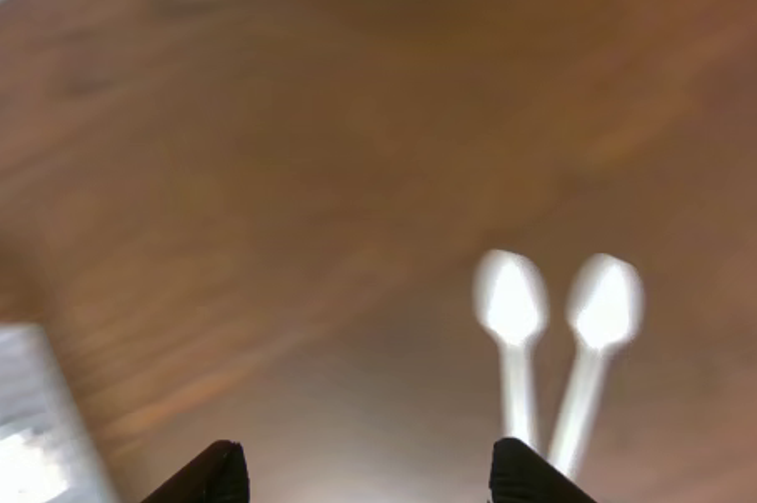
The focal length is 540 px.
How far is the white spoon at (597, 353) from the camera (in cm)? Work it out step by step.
Physical size ≈ 15.0 cm
Opposite edges: (578, 469), (613, 259)
Size in pixels = sqrt((613 - 578)^2 + (469 - 259)^2) = 213 px
Distance = focal length * physical size / size in pixels = 540 * 15.0 / 213 = 38.0 cm
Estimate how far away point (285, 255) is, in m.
0.39
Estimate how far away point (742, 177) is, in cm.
37.0
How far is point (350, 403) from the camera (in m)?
0.39
